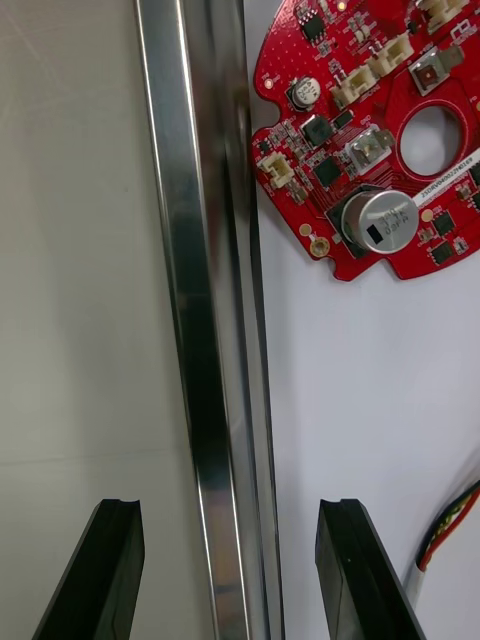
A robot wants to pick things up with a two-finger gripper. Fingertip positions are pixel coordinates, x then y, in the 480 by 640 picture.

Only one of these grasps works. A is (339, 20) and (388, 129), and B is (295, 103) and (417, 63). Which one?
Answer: A

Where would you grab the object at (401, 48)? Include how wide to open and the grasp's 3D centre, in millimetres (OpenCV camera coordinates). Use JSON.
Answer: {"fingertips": [[338, 21], [393, 123]], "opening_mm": 28, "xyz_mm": [35, -63, 100]}

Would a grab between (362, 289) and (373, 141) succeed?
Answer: Yes

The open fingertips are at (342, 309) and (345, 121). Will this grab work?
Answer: Yes

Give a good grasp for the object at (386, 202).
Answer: [[346, 283], [391, 148]]

